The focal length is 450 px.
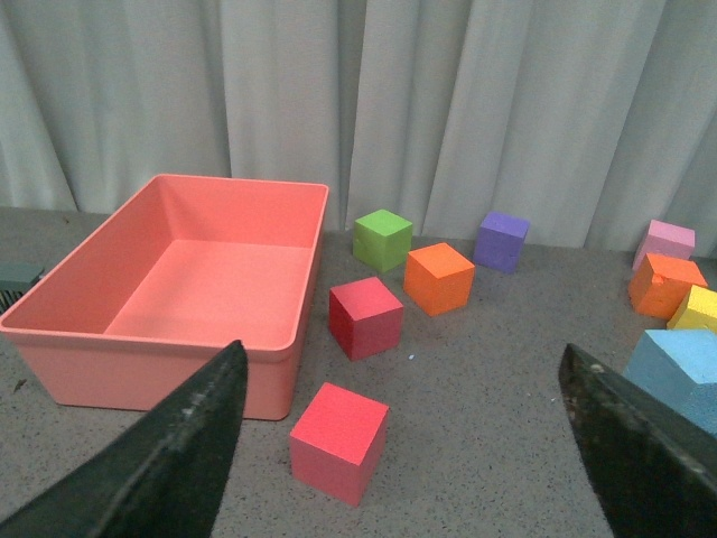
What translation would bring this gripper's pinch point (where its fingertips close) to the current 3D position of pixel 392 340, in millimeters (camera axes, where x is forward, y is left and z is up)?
(394, -30, -50)

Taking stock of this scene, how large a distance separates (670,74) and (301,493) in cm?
68.3

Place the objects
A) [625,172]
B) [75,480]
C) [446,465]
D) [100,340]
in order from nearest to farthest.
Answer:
[75,480], [100,340], [446,465], [625,172]

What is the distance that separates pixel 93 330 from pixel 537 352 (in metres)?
0.493

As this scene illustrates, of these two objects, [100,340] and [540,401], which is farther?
[540,401]

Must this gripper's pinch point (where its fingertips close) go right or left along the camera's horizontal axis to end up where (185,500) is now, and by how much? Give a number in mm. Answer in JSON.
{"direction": "left", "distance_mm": 36}

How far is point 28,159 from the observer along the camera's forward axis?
69.7cm

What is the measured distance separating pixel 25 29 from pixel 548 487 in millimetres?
847

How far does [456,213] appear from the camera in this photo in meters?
0.706

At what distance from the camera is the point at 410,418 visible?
42.7cm

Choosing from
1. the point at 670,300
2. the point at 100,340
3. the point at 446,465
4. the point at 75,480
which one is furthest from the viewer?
the point at 670,300

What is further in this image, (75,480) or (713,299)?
(713,299)

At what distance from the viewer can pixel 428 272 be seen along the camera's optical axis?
536 mm

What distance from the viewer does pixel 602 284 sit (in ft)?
2.122

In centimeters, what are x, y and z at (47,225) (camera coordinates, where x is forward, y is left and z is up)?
(71.0, 49.7, 8.0)

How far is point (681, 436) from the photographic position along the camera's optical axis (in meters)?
0.071

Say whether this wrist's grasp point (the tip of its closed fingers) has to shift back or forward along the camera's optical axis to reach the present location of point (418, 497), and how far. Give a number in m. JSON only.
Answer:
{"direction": "forward", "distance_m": 0.261}

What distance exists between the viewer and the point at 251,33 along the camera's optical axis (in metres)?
0.591

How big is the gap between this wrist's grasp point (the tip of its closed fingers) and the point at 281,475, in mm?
314

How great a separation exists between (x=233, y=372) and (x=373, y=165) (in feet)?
2.018

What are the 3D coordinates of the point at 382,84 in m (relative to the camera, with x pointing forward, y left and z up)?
(0.605, -0.034, 0.259)

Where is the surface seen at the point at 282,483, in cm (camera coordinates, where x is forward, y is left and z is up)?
(36.5, 6.1, -17.1)

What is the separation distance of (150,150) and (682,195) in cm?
81.7

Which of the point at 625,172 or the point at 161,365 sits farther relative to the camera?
the point at 625,172

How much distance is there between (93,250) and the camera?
47.7 cm

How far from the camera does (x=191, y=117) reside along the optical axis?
658 mm

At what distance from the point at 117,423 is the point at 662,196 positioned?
0.762 m
